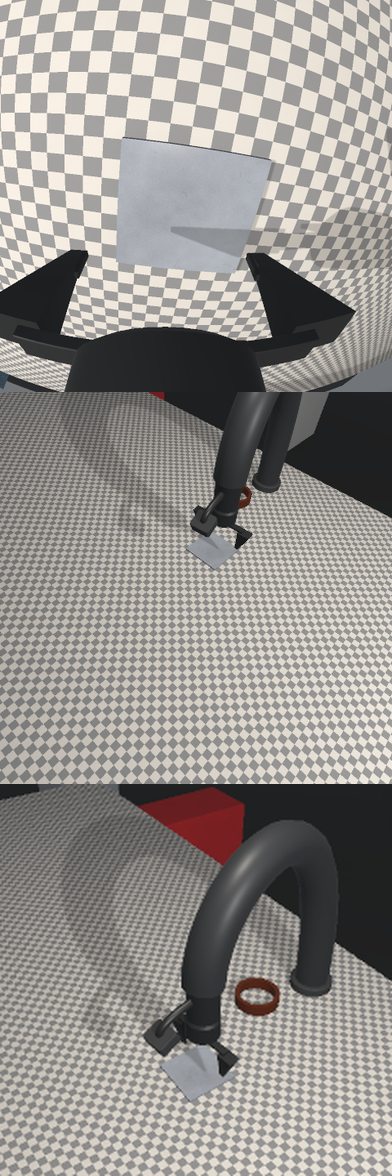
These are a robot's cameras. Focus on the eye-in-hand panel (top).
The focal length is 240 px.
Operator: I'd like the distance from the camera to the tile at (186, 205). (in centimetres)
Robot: That's 16.3 cm.
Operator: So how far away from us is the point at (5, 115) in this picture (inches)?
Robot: Around 4.8 in.
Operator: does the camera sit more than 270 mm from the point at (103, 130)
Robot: No.
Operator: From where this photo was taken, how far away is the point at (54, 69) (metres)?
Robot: That's 0.117 m.
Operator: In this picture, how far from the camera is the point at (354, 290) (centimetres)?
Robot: Roughly 24.3 cm.
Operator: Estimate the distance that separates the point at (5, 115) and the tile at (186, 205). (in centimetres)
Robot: Just about 14.8 cm.
